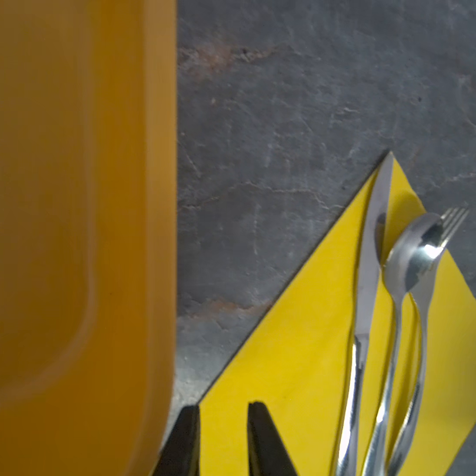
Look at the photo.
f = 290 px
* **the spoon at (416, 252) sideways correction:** 4 inches right
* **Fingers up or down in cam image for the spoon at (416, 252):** up
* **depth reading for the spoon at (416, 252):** 6 inches
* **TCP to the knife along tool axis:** 4 inches
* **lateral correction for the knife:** 3 inches right
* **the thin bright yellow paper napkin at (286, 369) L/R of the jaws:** right
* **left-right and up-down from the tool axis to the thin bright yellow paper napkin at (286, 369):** 1 inch right, 1 inch down
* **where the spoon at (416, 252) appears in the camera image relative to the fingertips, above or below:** above
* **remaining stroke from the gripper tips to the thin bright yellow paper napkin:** 2 inches
